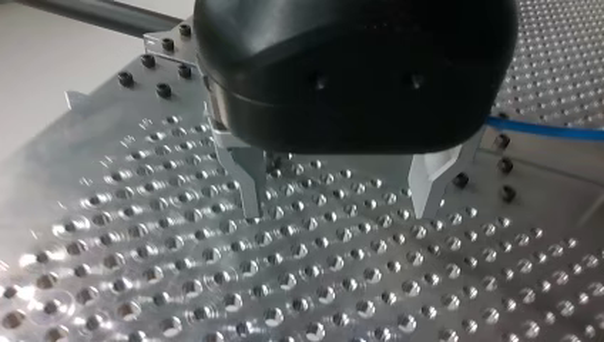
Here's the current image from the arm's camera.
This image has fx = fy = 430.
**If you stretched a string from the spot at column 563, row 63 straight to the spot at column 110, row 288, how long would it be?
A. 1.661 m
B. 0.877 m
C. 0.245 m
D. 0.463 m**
D

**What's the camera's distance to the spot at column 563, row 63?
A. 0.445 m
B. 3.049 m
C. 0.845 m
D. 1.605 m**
A

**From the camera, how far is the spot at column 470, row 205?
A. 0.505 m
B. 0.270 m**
B

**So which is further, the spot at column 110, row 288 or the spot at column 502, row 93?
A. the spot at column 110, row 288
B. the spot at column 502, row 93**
B

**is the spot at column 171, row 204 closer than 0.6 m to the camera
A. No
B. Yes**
B

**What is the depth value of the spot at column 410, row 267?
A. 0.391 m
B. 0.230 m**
B

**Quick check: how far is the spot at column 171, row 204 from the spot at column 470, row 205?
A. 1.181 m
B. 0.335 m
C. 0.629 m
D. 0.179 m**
D

